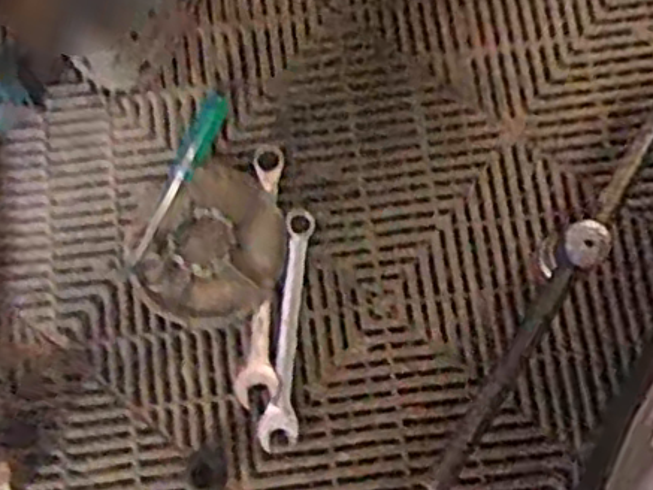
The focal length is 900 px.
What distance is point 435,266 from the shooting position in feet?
2.62

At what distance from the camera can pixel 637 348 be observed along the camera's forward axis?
0.79 metres

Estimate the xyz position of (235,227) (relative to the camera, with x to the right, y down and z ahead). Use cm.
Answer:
(-8.0, -1.5, 77.8)

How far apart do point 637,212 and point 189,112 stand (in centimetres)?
41.0

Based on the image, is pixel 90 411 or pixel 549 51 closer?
pixel 90 411

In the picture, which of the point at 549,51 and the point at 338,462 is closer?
the point at 338,462

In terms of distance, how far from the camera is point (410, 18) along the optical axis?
84.8 cm

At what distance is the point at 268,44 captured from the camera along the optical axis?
83.8 centimetres

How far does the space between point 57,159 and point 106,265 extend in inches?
4.31

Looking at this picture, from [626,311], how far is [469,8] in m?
0.31

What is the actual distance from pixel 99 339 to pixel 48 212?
12.4 cm

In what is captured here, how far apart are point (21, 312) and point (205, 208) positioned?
0.599ft

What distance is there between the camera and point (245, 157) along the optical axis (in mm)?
804

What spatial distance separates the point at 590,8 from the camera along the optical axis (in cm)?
84.8

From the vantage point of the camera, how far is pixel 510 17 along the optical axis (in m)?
0.85

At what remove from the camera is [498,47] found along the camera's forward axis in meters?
0.84

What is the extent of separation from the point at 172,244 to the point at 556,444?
0.36 meters

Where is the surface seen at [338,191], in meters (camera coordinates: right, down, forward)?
(0.010, -0.048, 0.806)

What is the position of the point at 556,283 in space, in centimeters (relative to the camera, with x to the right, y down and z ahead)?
(17.6, 2.8, 71.1)

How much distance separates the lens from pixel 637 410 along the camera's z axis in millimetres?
697
